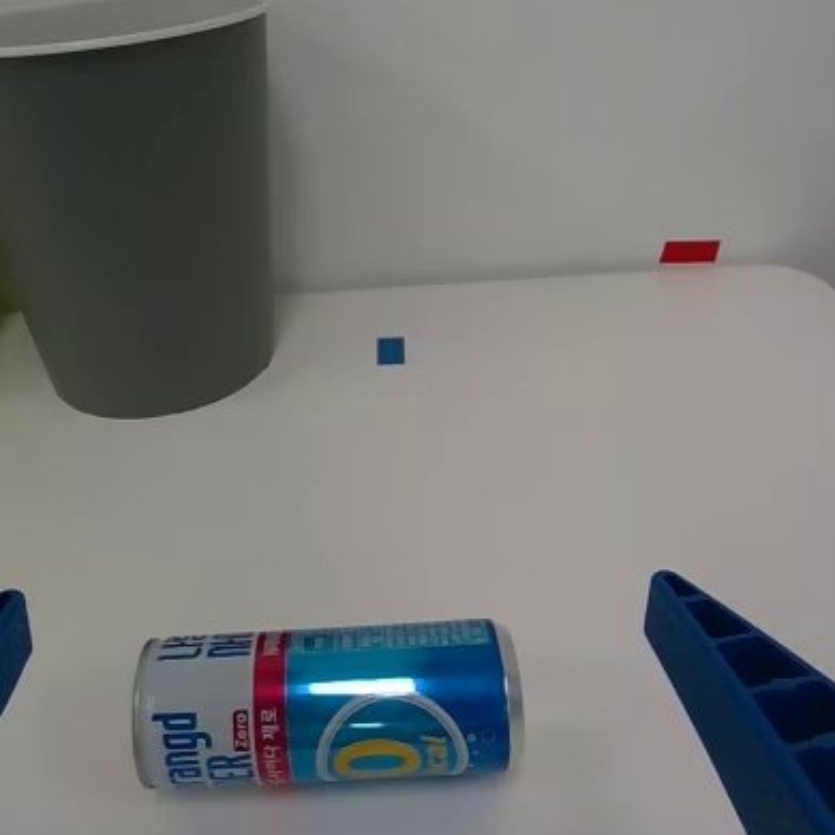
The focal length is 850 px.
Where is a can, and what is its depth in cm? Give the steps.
Pixel: (328, 705)
Edge pixels: (134, 717), (521, 696)
Apparent size = √((521 - 134)² + (717 - 696)²) = 388 px
Physical size ≈ 13.3 cm
Depth = focal length · physical size / apparent size = 850 · 13.3 / 388 = 29.1 cm
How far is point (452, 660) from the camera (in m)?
0.290
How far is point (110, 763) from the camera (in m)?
0.321
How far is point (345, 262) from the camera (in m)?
0.673
